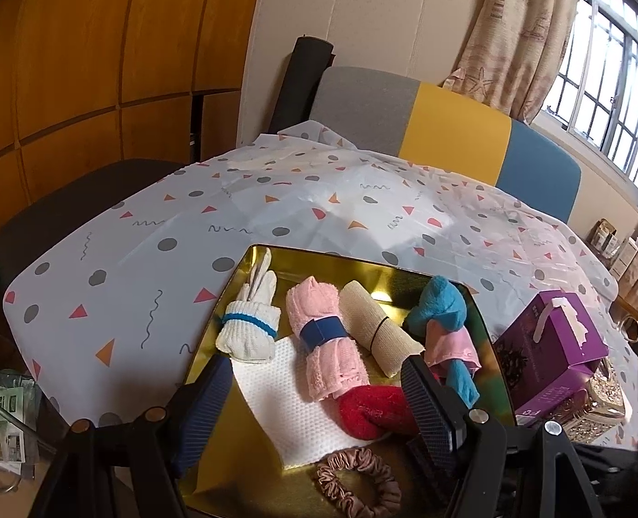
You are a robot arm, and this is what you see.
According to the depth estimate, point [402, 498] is 15.6 cm from the camera.
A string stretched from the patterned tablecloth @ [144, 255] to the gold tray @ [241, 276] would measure 18.3 cm.
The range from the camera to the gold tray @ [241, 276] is 28.8 cm.
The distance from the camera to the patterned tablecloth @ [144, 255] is 35.0 cm.
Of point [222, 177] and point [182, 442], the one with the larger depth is point [222, 177].
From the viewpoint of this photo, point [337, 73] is 95.2 cm away.
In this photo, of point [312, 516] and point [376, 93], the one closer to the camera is point [312, 516].
